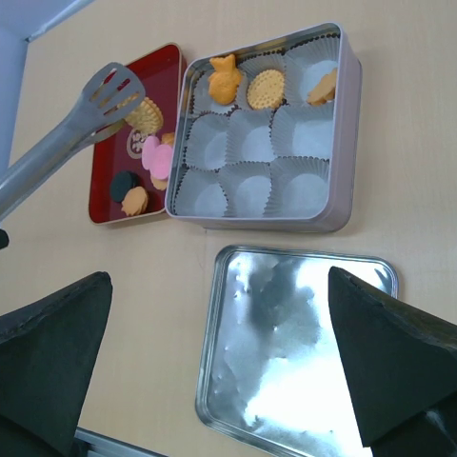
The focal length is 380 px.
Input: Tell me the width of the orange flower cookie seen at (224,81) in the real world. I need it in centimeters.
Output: approx. 3.8 centimeters
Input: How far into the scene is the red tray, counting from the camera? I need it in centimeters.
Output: approx. 53.4 centimeters
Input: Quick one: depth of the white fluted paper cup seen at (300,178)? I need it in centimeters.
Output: approx. 36.8 centimeters
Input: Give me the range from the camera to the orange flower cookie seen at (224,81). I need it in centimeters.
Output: approx. 41.4 centimeters
